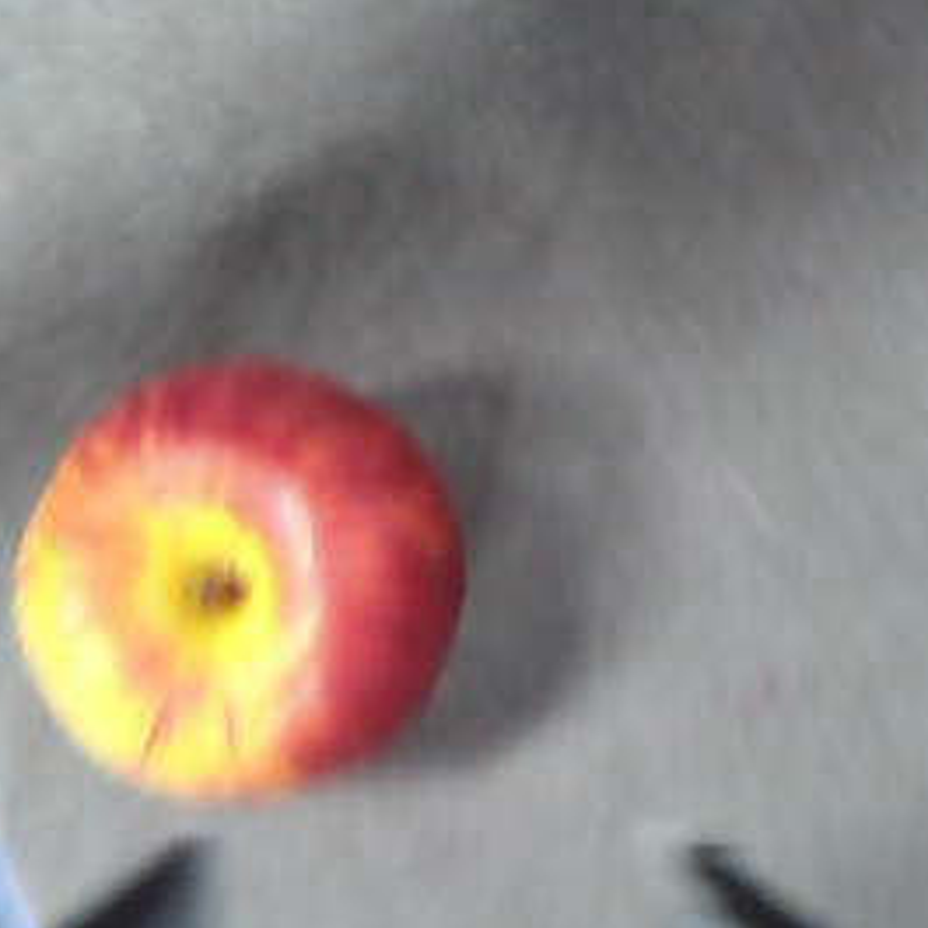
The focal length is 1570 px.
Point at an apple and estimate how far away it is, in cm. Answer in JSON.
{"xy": [236, 562], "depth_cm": 25.5}
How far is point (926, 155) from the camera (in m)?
0.304
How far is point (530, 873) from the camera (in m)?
0.295
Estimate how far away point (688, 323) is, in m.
0.309
